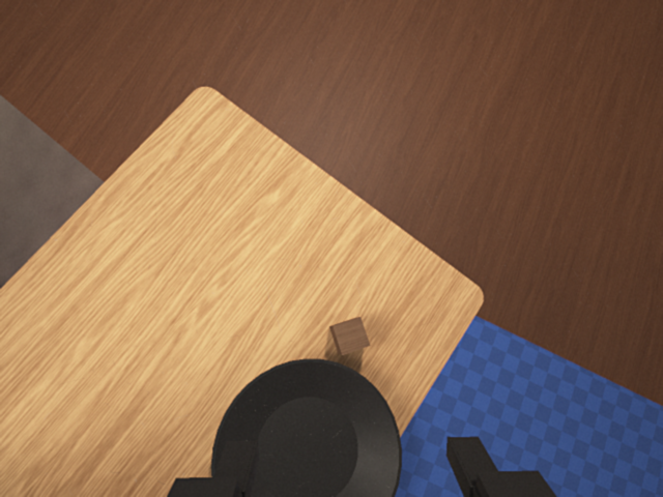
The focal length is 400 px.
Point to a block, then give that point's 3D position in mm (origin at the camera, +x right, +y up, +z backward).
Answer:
[349, 335], at (17, -82, -374)

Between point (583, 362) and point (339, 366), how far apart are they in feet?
3.500

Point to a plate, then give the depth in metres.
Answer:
[315, 432], 0.376 metres

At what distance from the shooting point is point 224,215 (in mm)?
410

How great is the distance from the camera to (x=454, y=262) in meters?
1.147

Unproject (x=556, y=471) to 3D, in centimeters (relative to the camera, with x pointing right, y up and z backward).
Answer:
(22.7, -22.5, -40.1)

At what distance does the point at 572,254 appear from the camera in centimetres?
120.0

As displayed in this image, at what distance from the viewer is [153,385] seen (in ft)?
1.213

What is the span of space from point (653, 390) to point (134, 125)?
65.11 inches

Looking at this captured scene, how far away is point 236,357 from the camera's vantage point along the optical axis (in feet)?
1.259

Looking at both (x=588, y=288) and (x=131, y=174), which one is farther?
(x=588, y=288)

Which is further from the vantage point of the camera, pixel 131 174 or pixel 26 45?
pixel 26 45

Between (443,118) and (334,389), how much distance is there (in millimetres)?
1069

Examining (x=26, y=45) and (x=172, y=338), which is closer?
(x=172, y=338)

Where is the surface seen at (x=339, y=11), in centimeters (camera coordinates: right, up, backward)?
(2.5, 75.2, -126.6)

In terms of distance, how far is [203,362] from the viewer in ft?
1.244

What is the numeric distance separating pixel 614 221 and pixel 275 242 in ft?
4.124

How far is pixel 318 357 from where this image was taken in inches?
15.49

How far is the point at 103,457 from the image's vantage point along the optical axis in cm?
35.3
